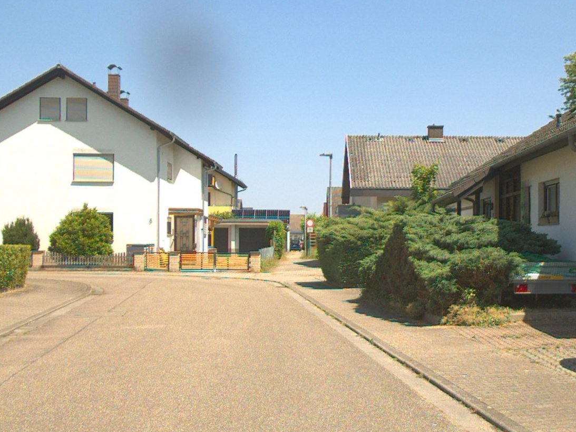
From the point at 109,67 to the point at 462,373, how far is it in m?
39.3

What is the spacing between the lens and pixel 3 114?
43102 mm

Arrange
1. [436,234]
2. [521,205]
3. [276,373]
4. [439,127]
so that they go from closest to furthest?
[276,373] < [436,234] < [521,205] < [439,127]

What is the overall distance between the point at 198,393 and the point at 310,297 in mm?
14211

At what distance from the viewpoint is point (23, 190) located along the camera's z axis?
42971 millimetres

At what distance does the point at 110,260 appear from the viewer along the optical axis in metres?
39.9

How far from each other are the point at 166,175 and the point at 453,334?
109ft

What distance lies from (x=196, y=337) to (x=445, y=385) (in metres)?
5.37

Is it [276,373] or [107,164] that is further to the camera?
[107,164]

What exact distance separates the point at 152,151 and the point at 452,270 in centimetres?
2966

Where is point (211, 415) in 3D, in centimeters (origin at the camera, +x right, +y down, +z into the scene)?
(-67, 168, 751)

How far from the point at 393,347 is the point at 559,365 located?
2840mm

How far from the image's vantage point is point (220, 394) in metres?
8.51

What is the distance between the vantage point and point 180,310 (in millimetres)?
18528

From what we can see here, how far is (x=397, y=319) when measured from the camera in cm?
1625

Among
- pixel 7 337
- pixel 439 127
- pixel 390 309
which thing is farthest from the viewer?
pixel 439 127

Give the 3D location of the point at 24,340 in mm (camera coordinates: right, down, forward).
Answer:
(-4140, 1872, 13653)

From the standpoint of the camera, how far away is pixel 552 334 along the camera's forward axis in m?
13.2

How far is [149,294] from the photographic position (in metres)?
23.9

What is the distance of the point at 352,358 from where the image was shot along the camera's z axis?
11.2 meters

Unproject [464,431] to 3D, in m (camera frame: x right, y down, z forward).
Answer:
(1.47, 1.72, 7.00)

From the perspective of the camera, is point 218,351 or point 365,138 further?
point 365,138

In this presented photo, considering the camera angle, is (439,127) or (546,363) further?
(439,127)
